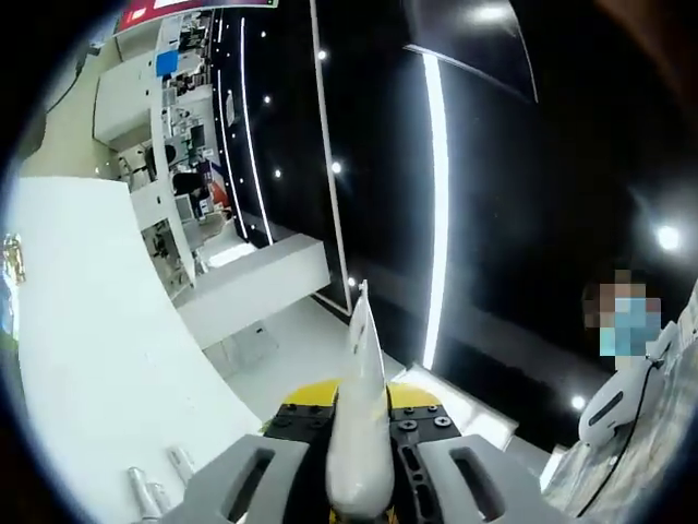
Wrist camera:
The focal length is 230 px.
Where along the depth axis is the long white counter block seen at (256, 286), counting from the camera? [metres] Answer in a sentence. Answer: The camera sees the long white counter block seen at (256, 286) at a depth of 2.664 metres.
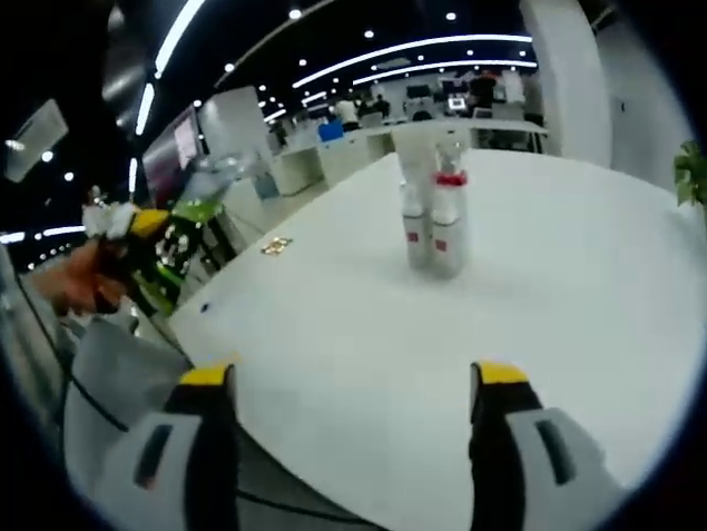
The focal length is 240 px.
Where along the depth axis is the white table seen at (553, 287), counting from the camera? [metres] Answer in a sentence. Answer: The camera sees the white table seen at (553, 287) at a depth of 0.217 metres.
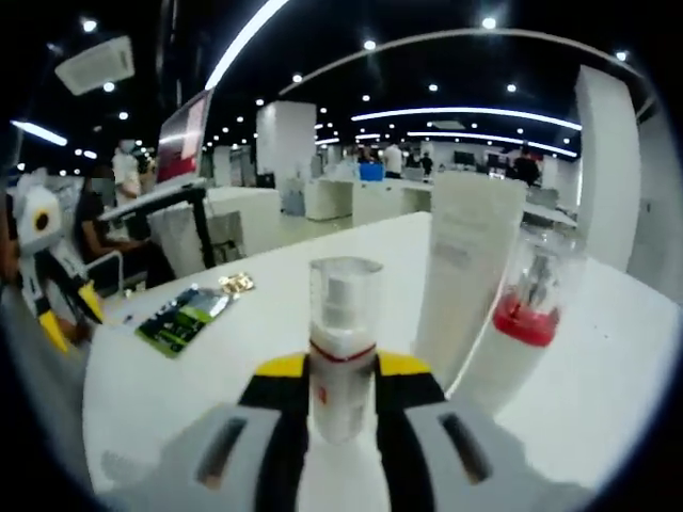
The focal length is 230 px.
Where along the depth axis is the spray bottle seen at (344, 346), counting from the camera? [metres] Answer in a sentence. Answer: The camera sees the spray bottle seen at (344, 346) at a depth of 0.091 metres.
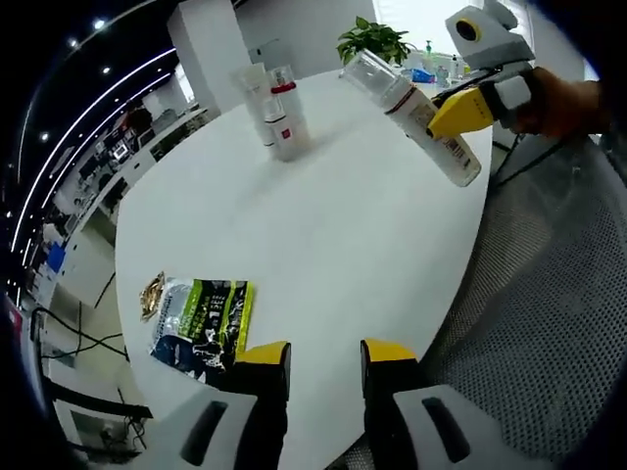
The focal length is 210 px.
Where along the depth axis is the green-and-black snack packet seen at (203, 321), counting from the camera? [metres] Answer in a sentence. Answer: The camera sees the green-and-black snack packet seen at (203, 321) at a depth of 0.188 metres.
